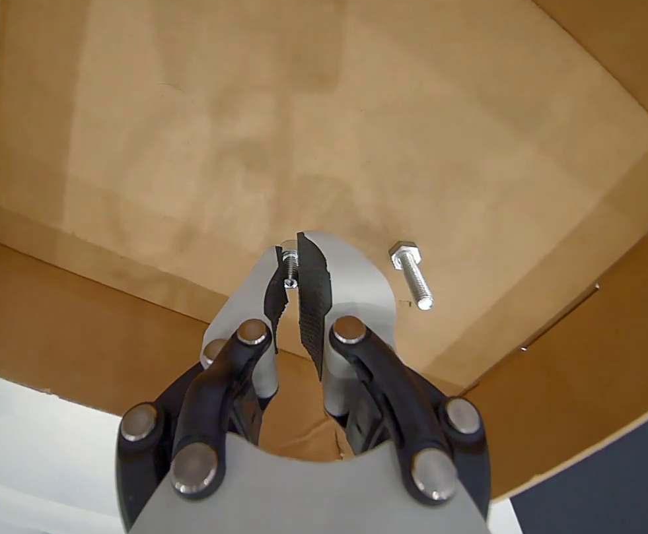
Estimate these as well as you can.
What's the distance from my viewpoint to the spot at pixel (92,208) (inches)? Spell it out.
six inches
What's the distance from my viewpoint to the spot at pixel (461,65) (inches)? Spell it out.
four inches
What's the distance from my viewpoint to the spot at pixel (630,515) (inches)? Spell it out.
twenty-two inches
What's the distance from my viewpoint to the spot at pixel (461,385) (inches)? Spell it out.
nine inches
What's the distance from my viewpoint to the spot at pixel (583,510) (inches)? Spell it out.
twenty-five inches
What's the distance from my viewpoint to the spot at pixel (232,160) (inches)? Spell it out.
five inches
